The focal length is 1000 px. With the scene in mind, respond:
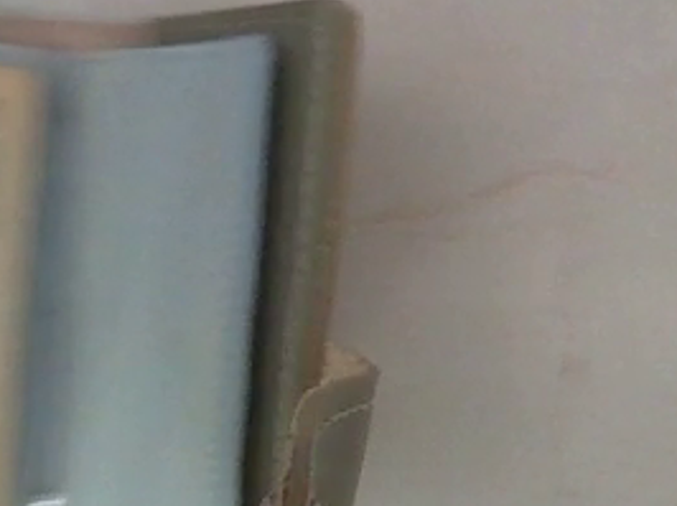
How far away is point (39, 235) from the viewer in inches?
7.04

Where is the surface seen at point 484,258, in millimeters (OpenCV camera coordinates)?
(26, 1, 179)

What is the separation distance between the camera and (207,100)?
16.7 cm

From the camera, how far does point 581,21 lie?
174 mm

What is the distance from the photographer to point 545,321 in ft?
0.59

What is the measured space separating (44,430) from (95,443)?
1.1cm

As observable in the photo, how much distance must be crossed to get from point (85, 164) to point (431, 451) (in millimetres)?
81

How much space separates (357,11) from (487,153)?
0.03 metres

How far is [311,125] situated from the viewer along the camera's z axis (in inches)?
6.70

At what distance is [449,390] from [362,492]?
0.080ft

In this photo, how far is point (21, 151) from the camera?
0.18m

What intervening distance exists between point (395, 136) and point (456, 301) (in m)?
0.03

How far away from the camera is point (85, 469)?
7.21 inches

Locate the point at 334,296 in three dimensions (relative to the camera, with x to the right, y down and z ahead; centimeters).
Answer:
(-0.1, 0.8, 18.0)

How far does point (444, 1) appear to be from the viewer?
6.88 inches

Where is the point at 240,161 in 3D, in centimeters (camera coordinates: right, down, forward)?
(-1.6, -1.5, 16.6)

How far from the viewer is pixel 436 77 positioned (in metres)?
0.18

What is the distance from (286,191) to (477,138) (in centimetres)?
3.5
